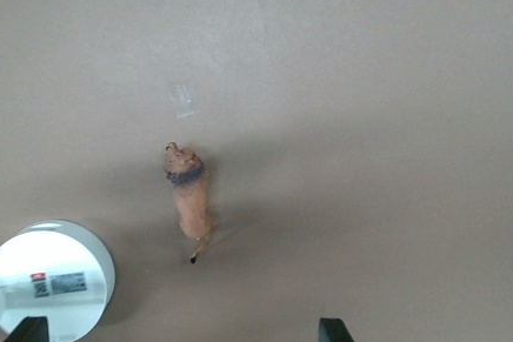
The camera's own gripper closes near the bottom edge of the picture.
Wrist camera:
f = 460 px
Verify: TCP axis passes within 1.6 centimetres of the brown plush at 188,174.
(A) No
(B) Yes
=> (A)
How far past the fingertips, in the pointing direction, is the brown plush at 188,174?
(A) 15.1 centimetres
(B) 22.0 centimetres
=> (B)
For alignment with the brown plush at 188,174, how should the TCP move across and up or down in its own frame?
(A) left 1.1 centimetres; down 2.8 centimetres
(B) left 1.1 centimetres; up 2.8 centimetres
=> (B)
